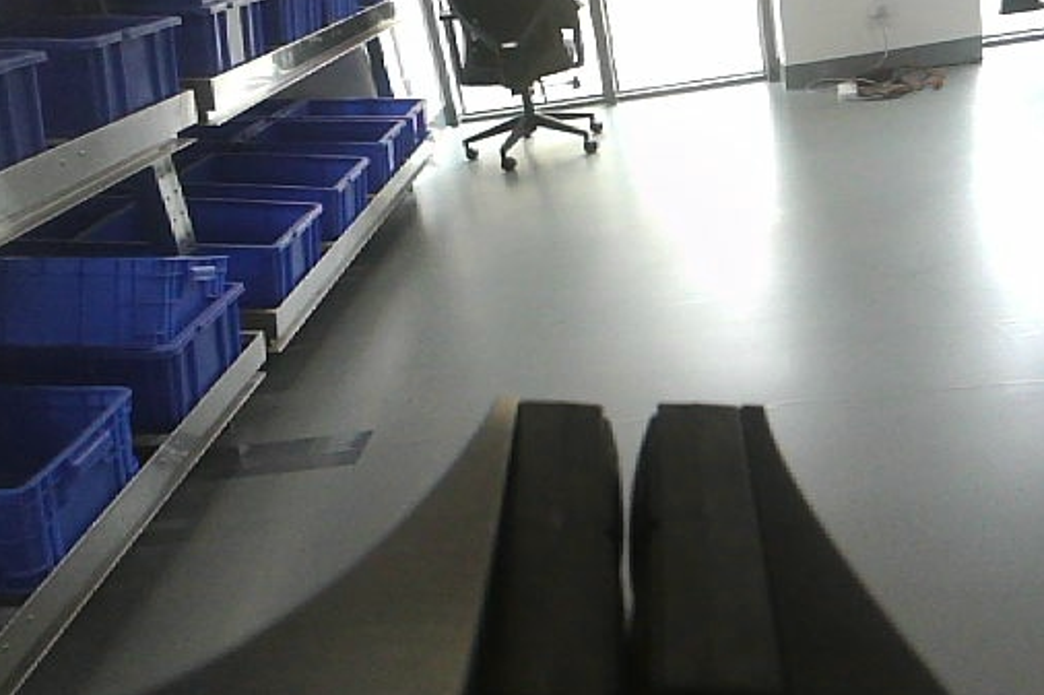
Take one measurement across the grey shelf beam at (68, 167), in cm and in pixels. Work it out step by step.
Real span ≈ 9.8 cm
Edges: (59, 148), (85, 199)
Apparent span = sqrt((85 - 59)^2 + (199 - 148)^2) = 57 px
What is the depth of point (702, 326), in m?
2.468
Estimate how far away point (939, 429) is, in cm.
187.3
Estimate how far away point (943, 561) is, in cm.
153.0
